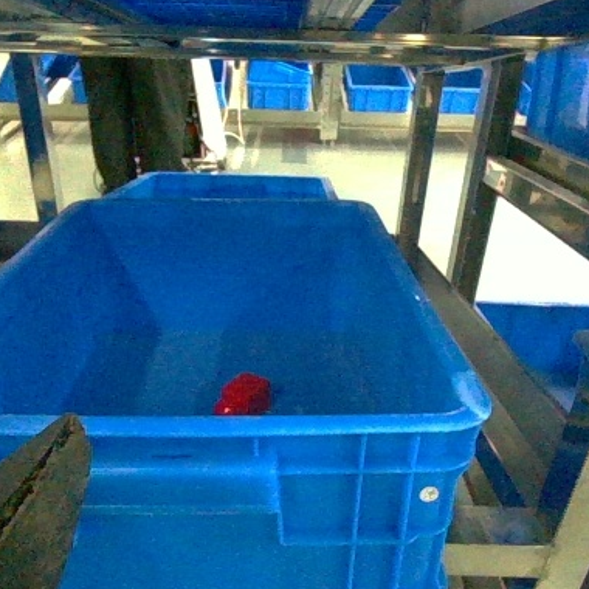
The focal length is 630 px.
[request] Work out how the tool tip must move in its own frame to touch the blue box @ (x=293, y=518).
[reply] Left by 0.4cm, down by 18.4cm, forward by 14.8cm.
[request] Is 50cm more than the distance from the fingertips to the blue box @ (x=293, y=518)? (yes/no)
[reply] Yes.
